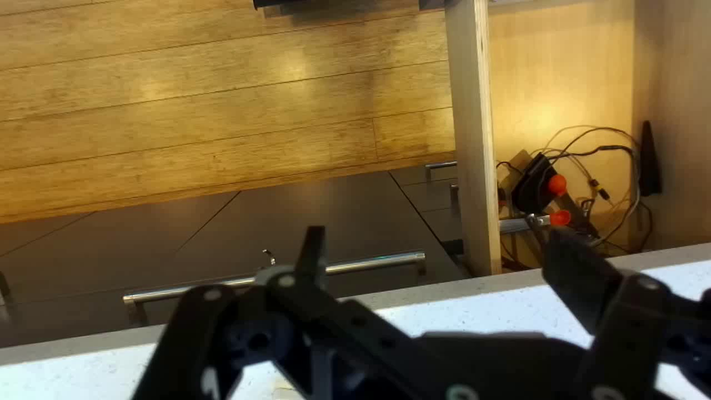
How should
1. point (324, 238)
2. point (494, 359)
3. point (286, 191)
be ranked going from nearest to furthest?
point (494, 359) < point (324, 238) < point (286, 191)

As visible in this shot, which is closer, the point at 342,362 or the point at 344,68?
the point at 342,362

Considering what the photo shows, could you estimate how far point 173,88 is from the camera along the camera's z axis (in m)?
1.19

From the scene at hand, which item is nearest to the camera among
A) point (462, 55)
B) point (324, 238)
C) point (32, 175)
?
point (324, 238)

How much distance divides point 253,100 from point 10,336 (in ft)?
2.87

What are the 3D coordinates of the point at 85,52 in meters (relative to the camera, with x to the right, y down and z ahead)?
(-0.765, -0.420, 1.148)

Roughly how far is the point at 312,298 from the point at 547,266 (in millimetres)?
100

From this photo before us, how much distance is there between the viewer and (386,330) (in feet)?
0.29

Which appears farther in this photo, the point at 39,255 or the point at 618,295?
the point at 39,255

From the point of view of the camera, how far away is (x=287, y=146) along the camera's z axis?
4.100ft

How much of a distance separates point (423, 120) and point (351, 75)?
259mm

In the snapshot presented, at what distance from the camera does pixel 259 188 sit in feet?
4.13

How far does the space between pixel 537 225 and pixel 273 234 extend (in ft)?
1.43

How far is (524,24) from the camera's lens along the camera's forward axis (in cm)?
47.5

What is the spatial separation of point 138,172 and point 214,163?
23.1 centimetres

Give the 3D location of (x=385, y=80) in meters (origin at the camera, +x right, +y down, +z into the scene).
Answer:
(0.083, -0.364, 1.221)

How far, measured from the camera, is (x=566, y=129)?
0.51 metres

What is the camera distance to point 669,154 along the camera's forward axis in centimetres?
50.9

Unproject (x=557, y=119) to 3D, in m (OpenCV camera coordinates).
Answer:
(0.248, -0.103, 0.506)

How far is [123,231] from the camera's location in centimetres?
89.4

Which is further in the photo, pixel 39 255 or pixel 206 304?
pixel 39 255

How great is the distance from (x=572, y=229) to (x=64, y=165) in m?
1.36

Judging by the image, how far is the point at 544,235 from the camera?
1.723 feet
